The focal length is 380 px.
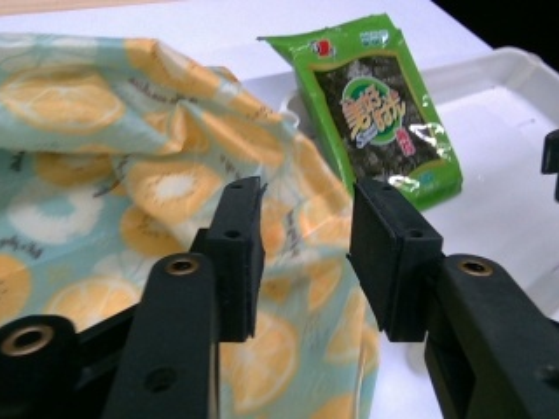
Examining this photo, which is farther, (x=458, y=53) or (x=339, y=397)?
(x=458, y=53)

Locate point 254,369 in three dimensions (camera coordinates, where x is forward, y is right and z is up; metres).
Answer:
(0.172, -0.011, -0.073)

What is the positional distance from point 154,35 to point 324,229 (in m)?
0.25

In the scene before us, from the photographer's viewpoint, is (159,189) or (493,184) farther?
(493,184)

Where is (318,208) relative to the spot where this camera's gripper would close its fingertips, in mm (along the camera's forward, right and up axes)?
(85, 9, 2)

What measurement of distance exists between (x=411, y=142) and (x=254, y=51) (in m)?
0.17

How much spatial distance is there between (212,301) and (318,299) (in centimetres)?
12.0

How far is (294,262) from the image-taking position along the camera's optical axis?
0.18 metres

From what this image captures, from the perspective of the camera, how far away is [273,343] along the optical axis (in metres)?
0.18

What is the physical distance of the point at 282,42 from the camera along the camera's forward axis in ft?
0.82

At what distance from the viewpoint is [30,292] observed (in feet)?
0.61

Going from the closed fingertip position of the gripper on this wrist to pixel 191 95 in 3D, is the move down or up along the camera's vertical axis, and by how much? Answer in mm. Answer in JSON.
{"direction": "up", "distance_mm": 56}

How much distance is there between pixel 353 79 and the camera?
265mm

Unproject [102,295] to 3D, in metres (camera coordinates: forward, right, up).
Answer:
(0.191, -0.089, -0.044)

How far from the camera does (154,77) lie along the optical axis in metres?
0.17

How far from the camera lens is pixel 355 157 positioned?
250mm

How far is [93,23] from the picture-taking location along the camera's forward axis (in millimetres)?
323

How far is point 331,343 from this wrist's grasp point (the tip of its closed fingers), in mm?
72

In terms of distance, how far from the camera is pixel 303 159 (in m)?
0.20

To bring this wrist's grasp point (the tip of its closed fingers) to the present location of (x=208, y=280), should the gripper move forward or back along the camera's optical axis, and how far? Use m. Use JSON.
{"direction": "back", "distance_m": 0.040}

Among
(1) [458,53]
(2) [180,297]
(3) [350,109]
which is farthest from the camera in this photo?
(1) [458,53]

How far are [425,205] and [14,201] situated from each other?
0.26 m

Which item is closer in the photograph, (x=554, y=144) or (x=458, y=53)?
(x=554, y=144)

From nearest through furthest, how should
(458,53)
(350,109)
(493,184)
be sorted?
1. (350,109)
2. (493,184)
3. (458,53)

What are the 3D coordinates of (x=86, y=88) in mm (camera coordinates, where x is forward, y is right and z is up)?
(161, -82, 52)

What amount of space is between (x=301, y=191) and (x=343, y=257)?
0.04 meters

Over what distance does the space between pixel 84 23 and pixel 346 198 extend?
0.28 m
